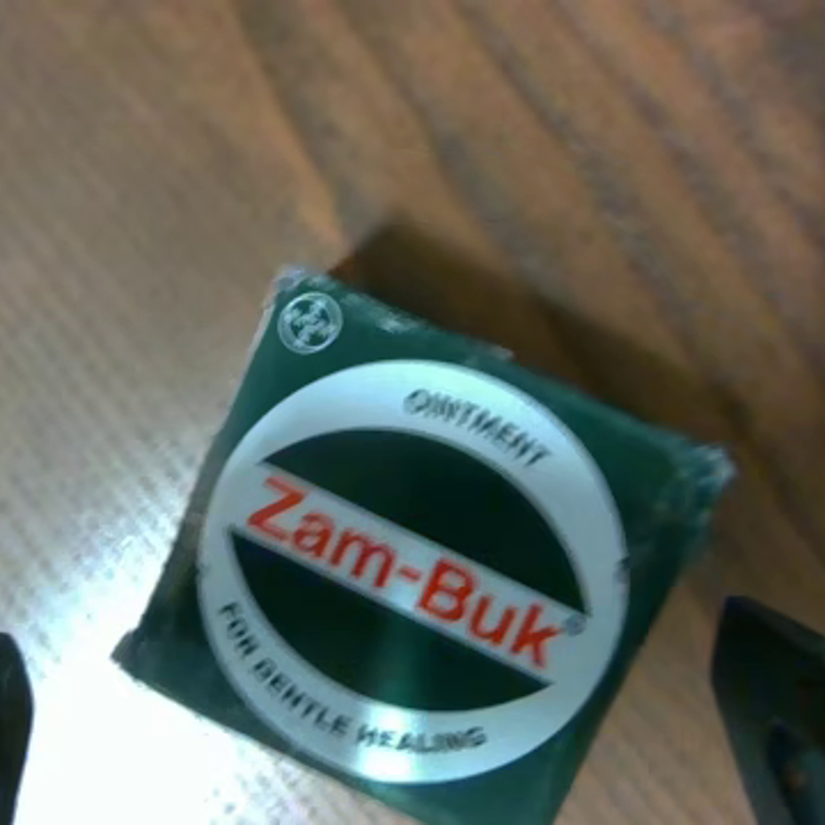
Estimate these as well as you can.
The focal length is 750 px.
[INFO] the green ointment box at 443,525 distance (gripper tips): 23 millimetres.
